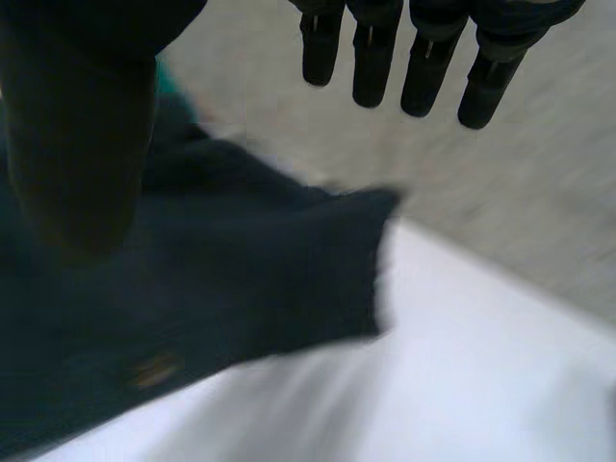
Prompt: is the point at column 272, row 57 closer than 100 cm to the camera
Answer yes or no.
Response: Yes.

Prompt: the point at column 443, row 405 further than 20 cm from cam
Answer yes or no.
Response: Yes.

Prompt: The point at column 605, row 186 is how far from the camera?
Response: About 56.3 cm from the camera.

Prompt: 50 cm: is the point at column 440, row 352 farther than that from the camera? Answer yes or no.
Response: No.

